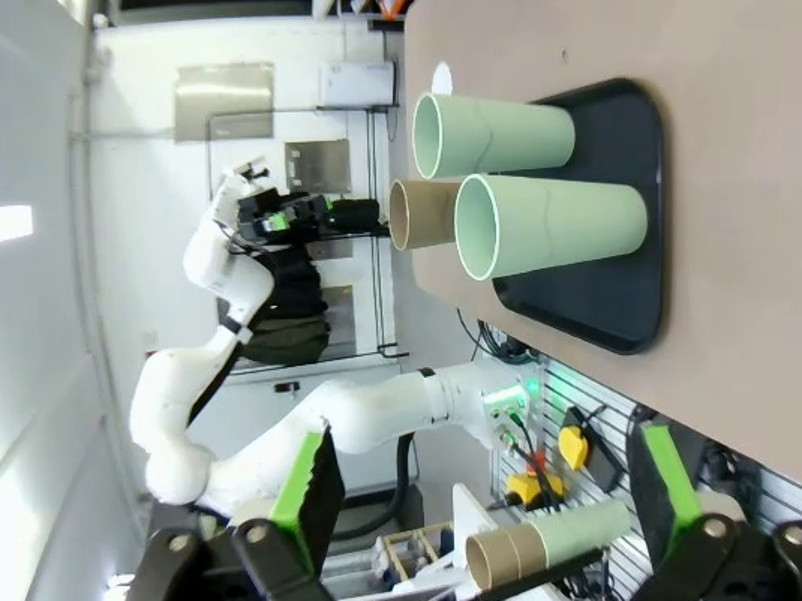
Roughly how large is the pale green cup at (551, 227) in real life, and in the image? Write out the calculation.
Actual span ≈ 17.2 cm
Edges: (456, 227), (646, 227)
Span in pixels = 646 − 456 = 190 px
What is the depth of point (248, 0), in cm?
367.2
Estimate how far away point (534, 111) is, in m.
0.548
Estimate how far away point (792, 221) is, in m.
0.334
